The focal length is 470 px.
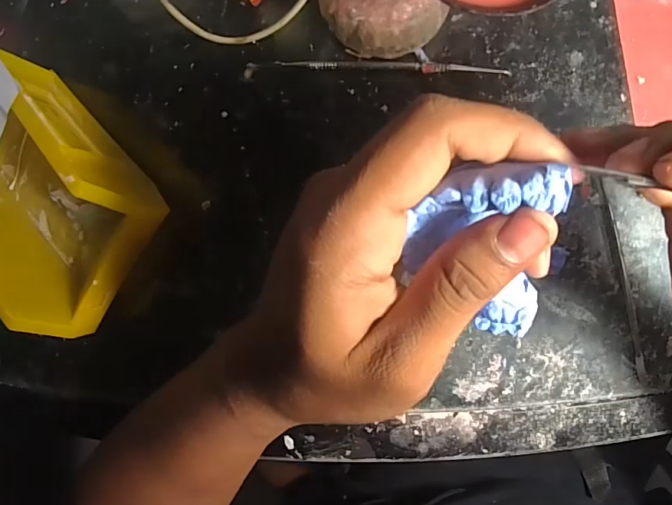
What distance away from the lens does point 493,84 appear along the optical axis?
0.260m

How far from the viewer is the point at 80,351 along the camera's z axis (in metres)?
0.301

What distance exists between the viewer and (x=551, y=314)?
0.262 m

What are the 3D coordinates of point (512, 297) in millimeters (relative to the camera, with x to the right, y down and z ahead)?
(60, 15, 153)

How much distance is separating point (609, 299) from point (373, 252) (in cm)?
20.5

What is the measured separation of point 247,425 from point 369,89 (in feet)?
0.645

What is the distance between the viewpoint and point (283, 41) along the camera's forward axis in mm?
274

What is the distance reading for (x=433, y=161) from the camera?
0.122 m

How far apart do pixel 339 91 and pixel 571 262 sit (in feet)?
0.571

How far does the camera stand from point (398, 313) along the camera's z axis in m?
0.141

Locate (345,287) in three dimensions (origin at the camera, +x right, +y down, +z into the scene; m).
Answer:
(0.003, 0.009, 0.129)

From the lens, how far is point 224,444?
0.192 meters

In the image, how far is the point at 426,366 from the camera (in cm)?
13.8

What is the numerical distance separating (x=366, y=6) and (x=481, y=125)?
0.459 feet

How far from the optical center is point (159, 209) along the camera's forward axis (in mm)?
266

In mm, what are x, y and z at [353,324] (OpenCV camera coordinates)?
(5, 21, 136)
